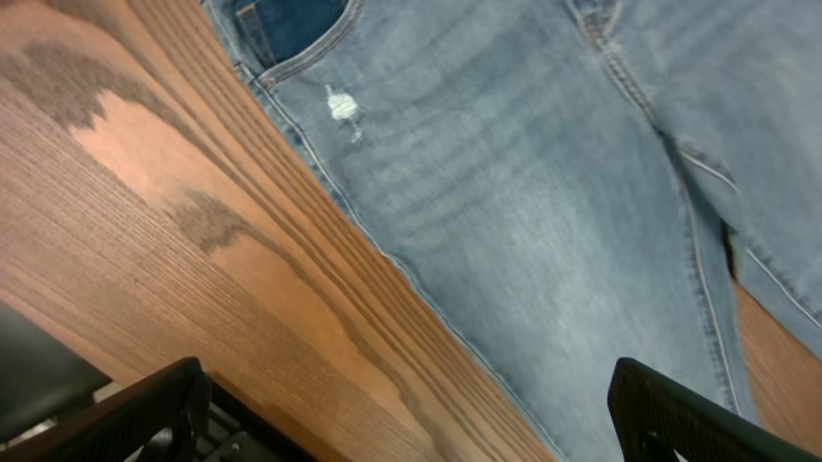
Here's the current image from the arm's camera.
<question>Forward distance along the approach axis, fingertips to the jeans near x=546, y=141? (in centimetres) A rough figure will do.</question>
<answer>24</answer>
<question>Which way, and how far, should the hand shift sideways to be centered on the jeans near x=546, y=141? (in centimetres) A rough figure will do. Positive means left.</question>
<answer>-10</answer>
